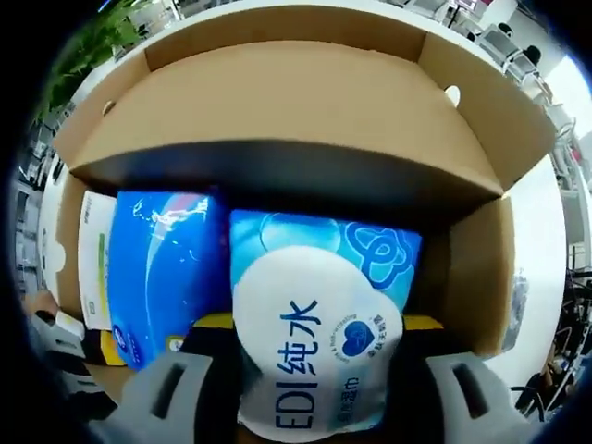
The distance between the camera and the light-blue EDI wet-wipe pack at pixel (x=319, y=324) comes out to 66mm.
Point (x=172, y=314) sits 69mm from the camera.
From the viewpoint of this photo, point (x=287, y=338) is 64mm away.
